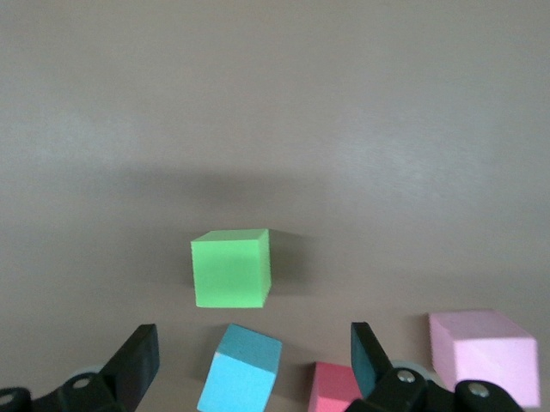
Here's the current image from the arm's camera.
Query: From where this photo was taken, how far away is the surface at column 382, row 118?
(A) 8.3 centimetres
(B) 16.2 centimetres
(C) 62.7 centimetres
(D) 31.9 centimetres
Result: D
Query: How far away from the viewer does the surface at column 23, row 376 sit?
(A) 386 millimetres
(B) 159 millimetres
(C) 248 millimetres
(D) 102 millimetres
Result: A
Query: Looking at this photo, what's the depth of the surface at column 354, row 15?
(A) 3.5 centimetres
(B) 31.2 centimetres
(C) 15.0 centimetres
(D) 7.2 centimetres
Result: B
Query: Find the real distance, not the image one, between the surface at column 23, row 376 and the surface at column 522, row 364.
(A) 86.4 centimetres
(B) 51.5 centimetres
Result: B
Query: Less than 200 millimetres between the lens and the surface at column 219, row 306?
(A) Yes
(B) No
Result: B
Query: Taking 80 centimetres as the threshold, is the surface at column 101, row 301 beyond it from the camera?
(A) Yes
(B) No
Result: B
